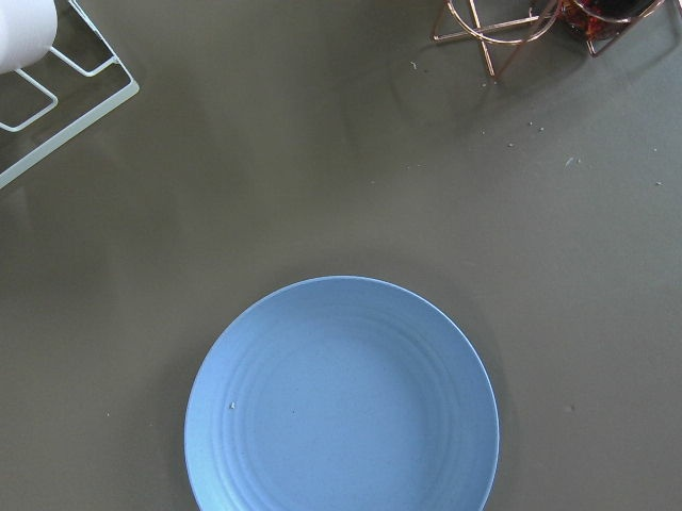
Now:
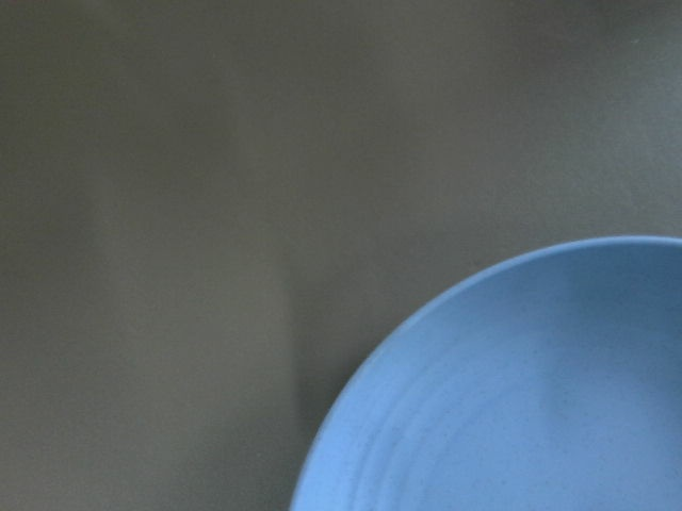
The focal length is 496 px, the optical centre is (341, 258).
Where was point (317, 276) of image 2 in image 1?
[215, 293]
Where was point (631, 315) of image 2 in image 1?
[354, 312]
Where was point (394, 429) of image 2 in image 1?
[246, 363]
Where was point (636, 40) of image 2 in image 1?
[369, 184]
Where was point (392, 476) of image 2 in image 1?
[245, 385]
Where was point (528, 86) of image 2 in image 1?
[317, 205]
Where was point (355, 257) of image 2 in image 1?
[233, 284]
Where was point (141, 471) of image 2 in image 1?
[127, 386]
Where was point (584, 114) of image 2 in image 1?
[343, 218]
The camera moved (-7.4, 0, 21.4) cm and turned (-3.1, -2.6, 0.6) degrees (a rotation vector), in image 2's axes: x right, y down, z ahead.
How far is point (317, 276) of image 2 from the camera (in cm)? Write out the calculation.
In image 1: (215, 293)
Lens distortion: small
Without the rotation = (215, 293) rotated by (3.1, 2.6, -0.6) degrees = (239, 267)
Disparity in x = 239 - 317 = -78 px
Pixels from centre = 239 - 341 = -102 px
Depth = (focal length * move right - pixels from centre * move ahead) / disparity = (496 * (-7.4) - (-102) * 21.4) / (-78) = (-3670.4 - (-2182.8)) / (-78) = -1487.6 / (-78) = 19.1 cm
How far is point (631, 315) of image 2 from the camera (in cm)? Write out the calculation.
In image 1: (354, 312)
Lens distortion: small
Without the rotation = (354, 312) rotated by (3.1, 2.6, -0.6) degrees = (377, 285)
Disparity in x = 377 - 631 = -254 px
Pixels from centre = 377 - 341 = 36 px
Depth = (focal length * move right - pixels from centre * move ahead) / disparity = (496 * (-7.4) - 36 * 21.4) / (-254) = (-3670.4 - 770.4) / (-254) = -4440.8 / (-254) = 17.5 cm
